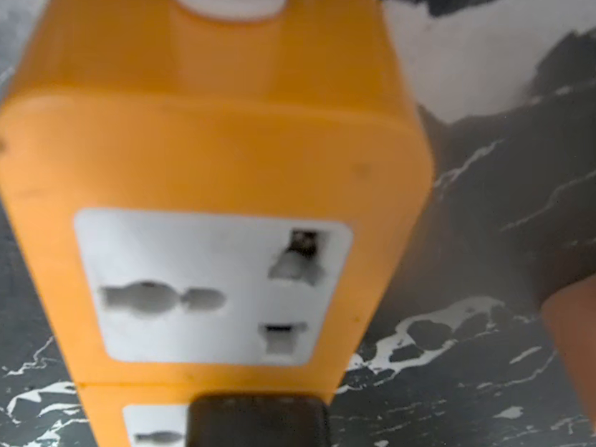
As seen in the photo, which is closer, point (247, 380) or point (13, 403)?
point (247, 380)

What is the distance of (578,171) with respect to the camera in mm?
100

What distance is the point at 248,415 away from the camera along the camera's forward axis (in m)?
0.084

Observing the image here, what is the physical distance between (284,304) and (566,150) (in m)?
0.064

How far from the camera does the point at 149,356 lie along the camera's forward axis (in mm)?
75

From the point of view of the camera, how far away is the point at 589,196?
4.14 inches

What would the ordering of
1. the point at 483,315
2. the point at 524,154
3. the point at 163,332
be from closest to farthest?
the point at 163,332 → the point at 524,154 → the point at 483,315

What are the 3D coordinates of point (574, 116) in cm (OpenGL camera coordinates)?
(4.9, 1.7, -9.1)

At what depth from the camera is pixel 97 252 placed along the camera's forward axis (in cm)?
5.8

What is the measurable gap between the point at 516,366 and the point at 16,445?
18.3 centimetres

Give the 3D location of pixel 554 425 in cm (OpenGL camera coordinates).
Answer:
(10.1, -7.6, -19.4)

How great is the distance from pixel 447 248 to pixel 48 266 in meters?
0.085

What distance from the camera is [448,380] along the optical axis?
0.159 meters

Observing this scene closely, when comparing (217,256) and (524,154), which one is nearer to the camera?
(217,256)

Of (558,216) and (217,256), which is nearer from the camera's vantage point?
(217,256)

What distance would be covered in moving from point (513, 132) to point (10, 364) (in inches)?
5.53

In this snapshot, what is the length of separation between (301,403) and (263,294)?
0.030 meters

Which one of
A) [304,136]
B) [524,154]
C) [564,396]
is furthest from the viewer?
[564,396]

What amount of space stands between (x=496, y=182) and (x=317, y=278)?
0.053 metres

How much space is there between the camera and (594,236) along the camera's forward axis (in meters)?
0.114

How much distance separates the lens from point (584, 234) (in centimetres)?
11.4

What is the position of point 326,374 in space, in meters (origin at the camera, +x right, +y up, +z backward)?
(0.005, -0.025, -0.083)

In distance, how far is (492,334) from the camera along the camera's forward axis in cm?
14.2
